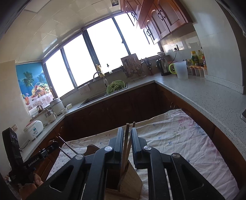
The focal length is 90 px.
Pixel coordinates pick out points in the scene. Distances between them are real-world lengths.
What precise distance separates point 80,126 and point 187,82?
59.76 inches

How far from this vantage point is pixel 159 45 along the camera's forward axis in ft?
4.956

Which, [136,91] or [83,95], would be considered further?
[83,95]

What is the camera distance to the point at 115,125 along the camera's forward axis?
1.341 m

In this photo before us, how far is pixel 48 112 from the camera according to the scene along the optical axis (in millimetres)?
1182

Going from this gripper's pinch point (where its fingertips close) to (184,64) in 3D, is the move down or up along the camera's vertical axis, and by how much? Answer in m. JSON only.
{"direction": "up", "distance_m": 0.398}

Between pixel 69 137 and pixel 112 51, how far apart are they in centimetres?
173.1

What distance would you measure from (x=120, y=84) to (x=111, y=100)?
323 mm

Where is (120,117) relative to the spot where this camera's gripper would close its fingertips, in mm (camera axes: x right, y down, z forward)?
(-61, 118, 1159)

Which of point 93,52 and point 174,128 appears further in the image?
point 93,52

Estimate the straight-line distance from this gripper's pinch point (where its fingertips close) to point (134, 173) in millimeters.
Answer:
126

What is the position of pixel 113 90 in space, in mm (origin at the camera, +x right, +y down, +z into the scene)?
(-166, -226, 1388)

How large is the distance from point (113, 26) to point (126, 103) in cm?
161.1

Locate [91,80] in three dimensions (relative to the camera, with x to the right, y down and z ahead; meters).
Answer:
(-0.671, -0.516, 1.798)

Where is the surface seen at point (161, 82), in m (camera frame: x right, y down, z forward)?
(0.360, -0.227, 0.870)

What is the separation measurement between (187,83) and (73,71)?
2.102m

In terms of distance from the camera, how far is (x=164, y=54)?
1580 millimetres

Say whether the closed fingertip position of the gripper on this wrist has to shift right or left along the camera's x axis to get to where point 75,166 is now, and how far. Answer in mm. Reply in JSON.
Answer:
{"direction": "left", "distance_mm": 39}

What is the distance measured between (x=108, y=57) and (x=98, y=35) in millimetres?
565

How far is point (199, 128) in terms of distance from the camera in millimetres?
291

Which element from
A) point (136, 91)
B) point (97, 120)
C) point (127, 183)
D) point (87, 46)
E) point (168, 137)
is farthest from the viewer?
point (87, 46)

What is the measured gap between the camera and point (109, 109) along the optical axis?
1251 millimetres

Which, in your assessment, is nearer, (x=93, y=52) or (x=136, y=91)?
(x=136, y=91)

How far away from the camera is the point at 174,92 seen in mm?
595

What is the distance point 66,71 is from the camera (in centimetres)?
175.8

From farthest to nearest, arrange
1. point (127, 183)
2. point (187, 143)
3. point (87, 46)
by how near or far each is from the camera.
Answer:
point (87, 46) > point (187, 143) > point (127, 183)

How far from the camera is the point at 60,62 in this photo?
5.491ft
